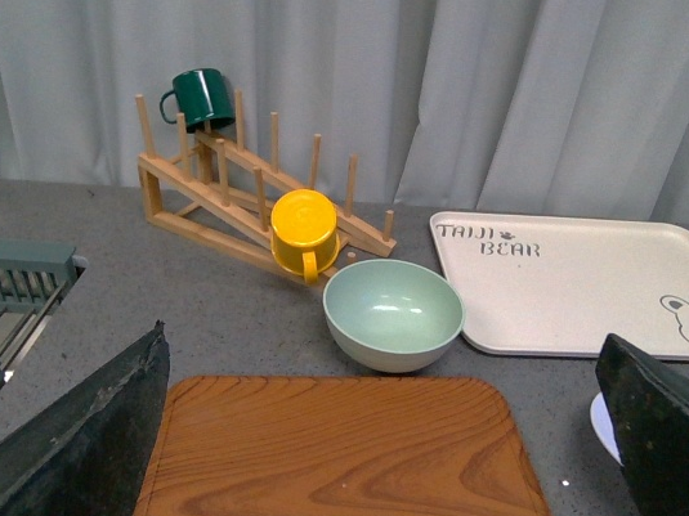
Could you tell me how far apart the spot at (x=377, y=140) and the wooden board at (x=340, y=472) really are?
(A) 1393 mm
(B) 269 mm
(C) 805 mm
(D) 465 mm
D
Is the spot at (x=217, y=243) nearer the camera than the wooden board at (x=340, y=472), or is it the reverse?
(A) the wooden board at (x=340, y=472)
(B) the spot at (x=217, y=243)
A
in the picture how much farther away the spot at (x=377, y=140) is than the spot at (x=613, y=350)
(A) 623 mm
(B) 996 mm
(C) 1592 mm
A
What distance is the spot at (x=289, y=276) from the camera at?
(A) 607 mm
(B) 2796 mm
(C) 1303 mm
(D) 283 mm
A
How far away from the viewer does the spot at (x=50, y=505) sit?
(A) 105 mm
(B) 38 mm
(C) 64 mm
C
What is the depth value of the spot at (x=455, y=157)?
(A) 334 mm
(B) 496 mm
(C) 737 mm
C
